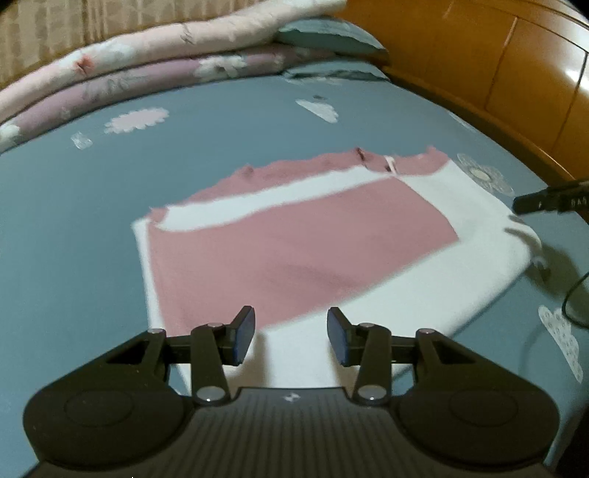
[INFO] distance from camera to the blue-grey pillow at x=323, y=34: 69 cm
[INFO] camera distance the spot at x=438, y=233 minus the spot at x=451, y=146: -24 cm
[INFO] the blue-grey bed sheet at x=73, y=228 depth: 26 cm
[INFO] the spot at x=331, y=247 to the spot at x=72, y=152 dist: 52 cm
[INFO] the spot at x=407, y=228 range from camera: 28 cm
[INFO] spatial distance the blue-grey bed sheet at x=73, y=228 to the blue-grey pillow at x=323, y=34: 88 cm
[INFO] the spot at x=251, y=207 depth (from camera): 28 cm
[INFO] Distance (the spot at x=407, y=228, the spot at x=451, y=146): 39 cm
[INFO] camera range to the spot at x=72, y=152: 39 cm
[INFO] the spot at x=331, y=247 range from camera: 25 cm
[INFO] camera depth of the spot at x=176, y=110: 51 cm
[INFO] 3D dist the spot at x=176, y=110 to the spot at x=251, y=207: 40 cm
